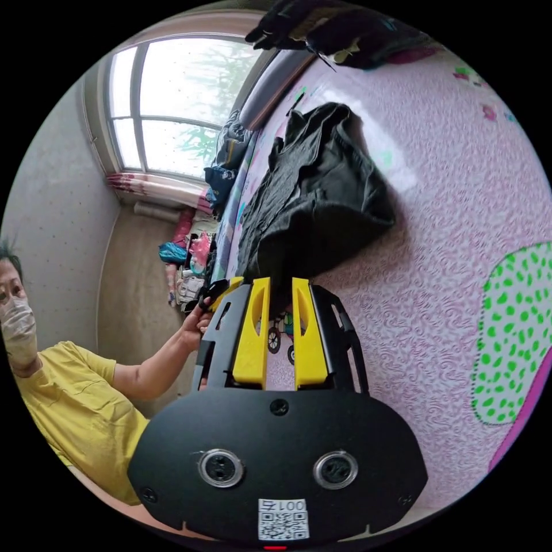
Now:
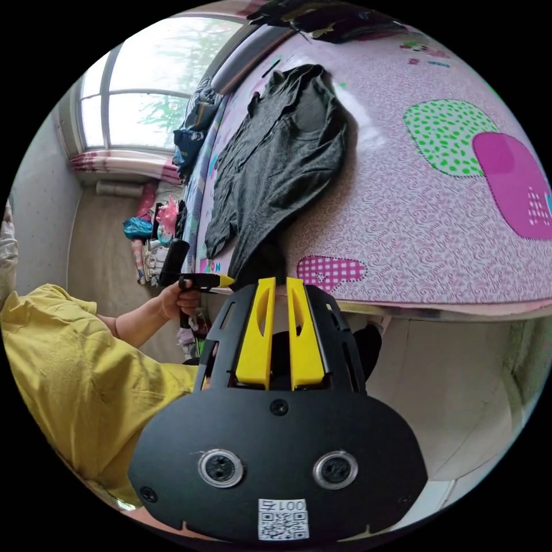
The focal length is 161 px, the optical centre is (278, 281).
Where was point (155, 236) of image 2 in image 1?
[188, 266]
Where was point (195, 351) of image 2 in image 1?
hidden
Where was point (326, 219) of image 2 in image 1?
hidden
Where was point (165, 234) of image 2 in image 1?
[198, 265]
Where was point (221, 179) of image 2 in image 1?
[245, 242]
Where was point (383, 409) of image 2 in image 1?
on the gripper
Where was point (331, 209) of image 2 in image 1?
hidden
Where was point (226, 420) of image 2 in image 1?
on the gripper
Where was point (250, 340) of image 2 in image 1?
moved
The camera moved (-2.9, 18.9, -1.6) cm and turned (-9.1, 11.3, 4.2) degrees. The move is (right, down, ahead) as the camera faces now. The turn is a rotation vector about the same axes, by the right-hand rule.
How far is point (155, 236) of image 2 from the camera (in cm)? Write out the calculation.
Same point in image 1: (188, 266)
Lens distortion: too large to triangulate
Estimated depth: about 173.4 cm
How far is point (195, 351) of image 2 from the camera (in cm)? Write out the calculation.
Same point in image 1: hidden, so can't triangulate
Estimated depth: about 275.7 cm
